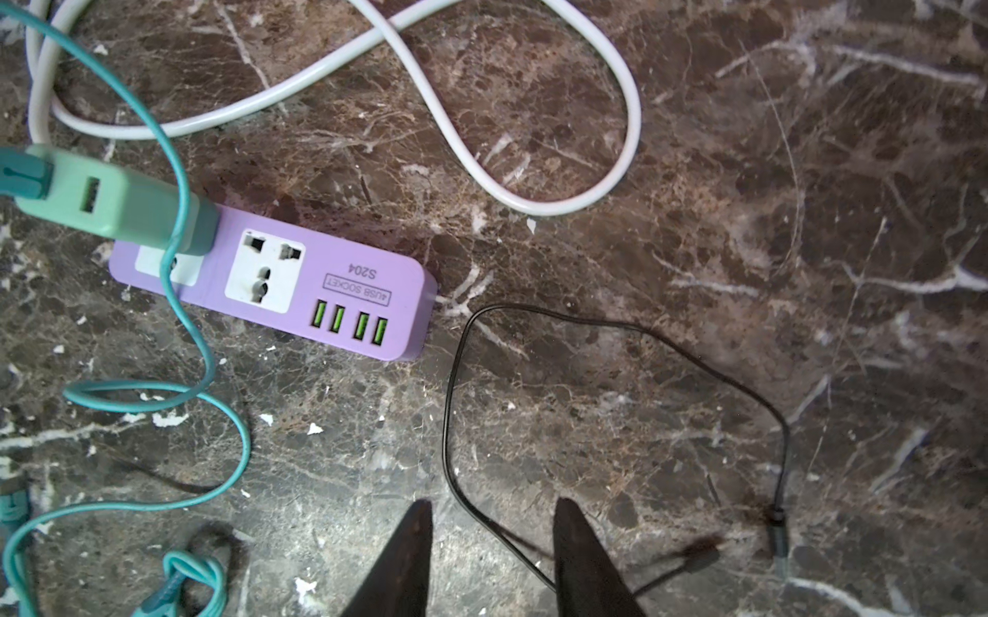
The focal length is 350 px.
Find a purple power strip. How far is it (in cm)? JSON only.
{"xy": [351, 284], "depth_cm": 16.9}
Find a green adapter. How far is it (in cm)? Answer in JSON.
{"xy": [128, 196], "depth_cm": 13.0}
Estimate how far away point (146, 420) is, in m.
0.200
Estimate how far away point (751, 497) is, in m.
0.185
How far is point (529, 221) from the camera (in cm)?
20.0
